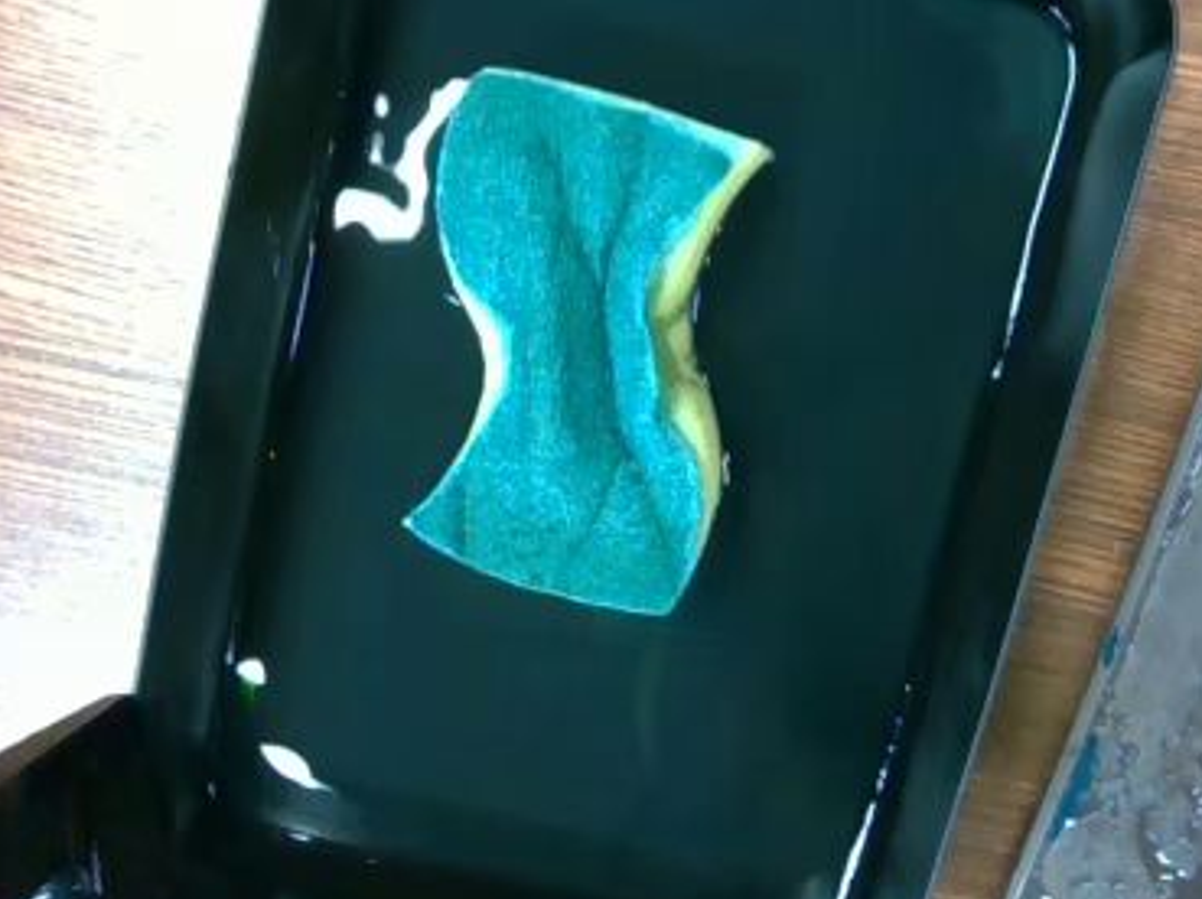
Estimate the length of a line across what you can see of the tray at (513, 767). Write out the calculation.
Real size ~ 19.1 cm
Edge pixels: (205, 326), (1044, 495)
Apparent size = sqrt((1044 - 205)**2 + (495 - 326)**2) = 856 px
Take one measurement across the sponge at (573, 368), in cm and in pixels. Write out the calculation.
Real size ~ 11.1 cm
Edge pixels: (541, 589), (613, 96)
Apparent size = sqrt((613 - 541)**2 + (589 - 96)**2) = 498 px
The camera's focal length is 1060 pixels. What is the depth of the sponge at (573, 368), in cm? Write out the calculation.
Depth = focal length * real size / apparent size = 1060 * 11.1 / 498 = 23.6 cm
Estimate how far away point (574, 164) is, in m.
0.229
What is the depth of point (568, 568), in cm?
24.1
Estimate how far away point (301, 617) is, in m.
0.273
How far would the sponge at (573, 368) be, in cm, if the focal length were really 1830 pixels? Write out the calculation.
Depth = focal length * real size / apparent size = 1830 * 11.1 / 498 = 40.8 cm
